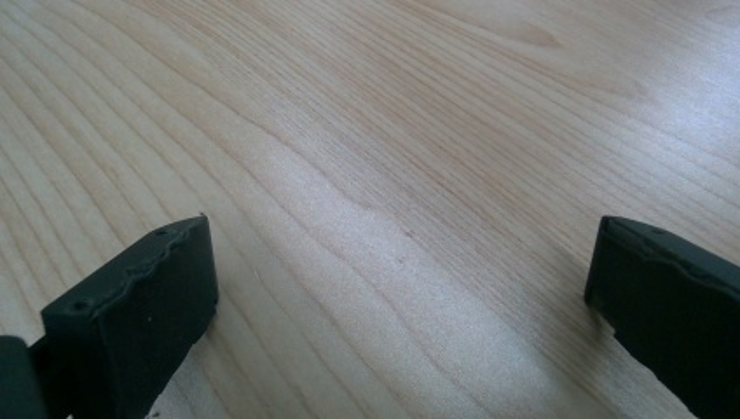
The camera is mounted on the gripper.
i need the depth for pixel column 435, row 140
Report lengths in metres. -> roughly 0.116 m
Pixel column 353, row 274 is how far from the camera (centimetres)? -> roughly 9.7 cm
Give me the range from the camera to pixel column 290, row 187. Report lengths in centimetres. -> roughly 10.9 cm
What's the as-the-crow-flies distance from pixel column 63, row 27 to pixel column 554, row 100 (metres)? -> roughly 0.177 m
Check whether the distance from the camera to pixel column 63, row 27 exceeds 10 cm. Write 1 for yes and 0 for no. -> 1
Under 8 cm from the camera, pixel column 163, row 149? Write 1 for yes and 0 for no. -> 0
